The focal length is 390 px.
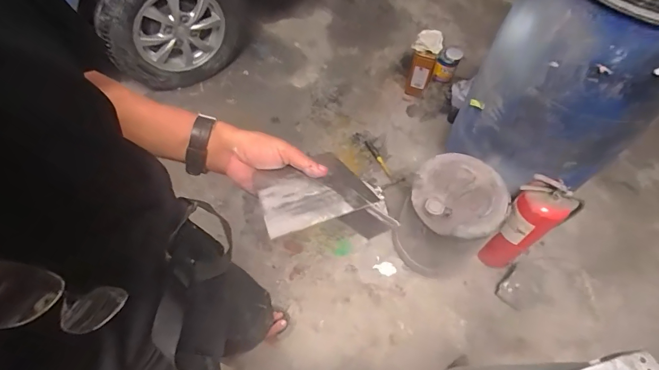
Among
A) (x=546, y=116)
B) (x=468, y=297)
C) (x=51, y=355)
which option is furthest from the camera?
(x=468, y=297)

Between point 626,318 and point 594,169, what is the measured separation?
599 mm

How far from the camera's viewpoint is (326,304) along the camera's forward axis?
57.51 inches

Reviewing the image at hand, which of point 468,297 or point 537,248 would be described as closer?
point 468,297

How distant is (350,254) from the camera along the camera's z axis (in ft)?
5.158

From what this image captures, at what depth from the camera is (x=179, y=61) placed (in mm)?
1827

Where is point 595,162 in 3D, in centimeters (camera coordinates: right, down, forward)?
(74.3, -6.3, 110.5)

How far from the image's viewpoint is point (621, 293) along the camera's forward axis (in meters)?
1.411

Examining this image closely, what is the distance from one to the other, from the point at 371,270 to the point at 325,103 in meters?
0.946

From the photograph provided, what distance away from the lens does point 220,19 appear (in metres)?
1.760

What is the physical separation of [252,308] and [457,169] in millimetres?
800

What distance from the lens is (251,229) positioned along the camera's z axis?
62.89 inches

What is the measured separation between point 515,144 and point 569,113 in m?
0.214

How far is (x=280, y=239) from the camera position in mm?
1570

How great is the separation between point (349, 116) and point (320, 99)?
0.198 m

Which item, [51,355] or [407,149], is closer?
[51,355]

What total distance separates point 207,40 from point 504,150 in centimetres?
136.8

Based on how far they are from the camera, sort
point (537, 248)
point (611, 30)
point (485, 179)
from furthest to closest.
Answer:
point (537, 248), point (485, 179), point (611, 30)

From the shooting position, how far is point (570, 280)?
1.539 m

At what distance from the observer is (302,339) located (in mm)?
1399

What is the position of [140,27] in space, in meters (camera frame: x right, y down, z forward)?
(-0.746, -0.624, 1.561)

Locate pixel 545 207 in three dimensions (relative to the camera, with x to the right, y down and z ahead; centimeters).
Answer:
(63.9, 6.7, 117.1)

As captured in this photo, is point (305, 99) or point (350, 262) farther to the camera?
point (305, 99)
